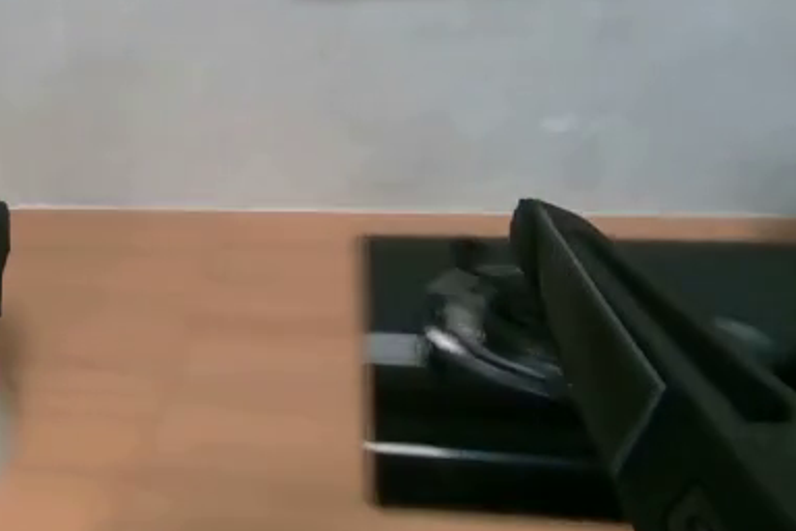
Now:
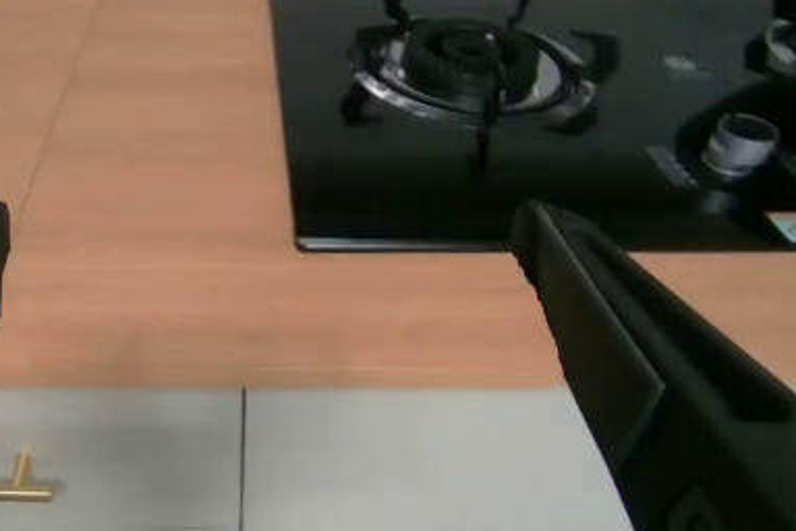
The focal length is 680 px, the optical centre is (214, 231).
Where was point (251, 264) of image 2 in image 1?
[339, 515]
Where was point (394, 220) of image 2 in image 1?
[465, 482]
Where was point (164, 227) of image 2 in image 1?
[267, 473]
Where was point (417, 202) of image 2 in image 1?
[486, 464]
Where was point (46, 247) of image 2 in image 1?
[170, 485]
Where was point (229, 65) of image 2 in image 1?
[325, 312]
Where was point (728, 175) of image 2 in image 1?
hidden
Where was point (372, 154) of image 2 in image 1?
[447, 412]
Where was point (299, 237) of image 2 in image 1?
[380, 492]
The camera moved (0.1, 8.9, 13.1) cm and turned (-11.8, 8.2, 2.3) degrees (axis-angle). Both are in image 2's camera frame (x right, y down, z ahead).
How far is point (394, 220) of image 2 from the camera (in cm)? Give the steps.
In image 1: (465, 482)
Lens distortion: small
Corrected for the turn = (465, 482) rotated by (11.8, -8.2, -2.3) degrees = (356, 318)
Disparity in y = 318 - 220 = 98 px
Pixels from centre = 318 - 231 = 87 px
Depth = (focal length × move down - pixels from centre × move ahead) / disparity = (680 × 8.9 - 87 × 13.1) / 98 = (6052 - 1139.7) / 98 = 4912.3 / 98 = 50.1 cm
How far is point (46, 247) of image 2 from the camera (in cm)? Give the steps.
In image 1: (170, 485)
Lens distortion: small
Corrected for the turn = (170, 485) rotated by (11.8, -8.2, -2.3) degrees = (83, 341)
Disparity in y = 341 - 247 = 94 px
Pixels from centre = 341 - 231 = 110 px
Depth = (focal length × move down - pixels from centre × move ahead) / disparity = (680 × 8.9 - 110 × 13.1) / 94 = (6052 - 1441) / 94 = 4611 / 94 = 49.1 cm
